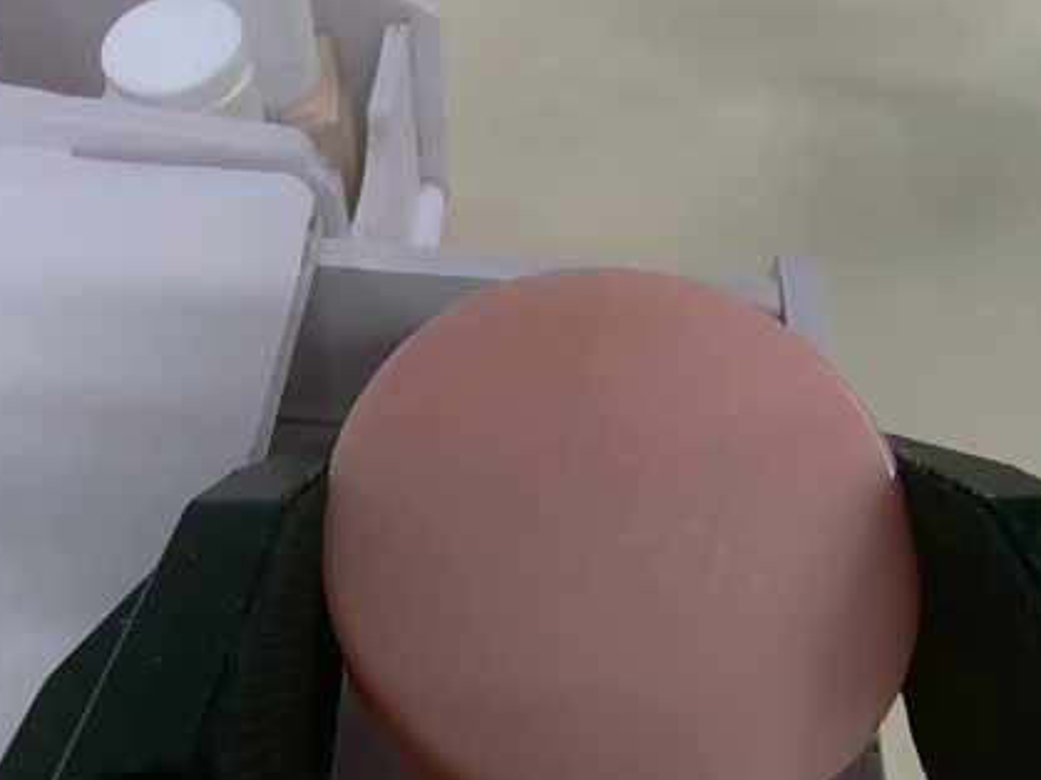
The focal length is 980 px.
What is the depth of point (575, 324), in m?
0.099
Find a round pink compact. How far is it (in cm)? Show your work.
Location: (622, 567)
Edges: (326, 566), (913, 566)
Size in pixels = 913 - 326 = 587 px
Actual size ≈ 5.3 cm
Depth = focal length · actual size / size in pixels = 980 · 5.3 / 587 = 8.8 cm
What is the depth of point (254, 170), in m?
0.122
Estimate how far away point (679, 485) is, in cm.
9.0
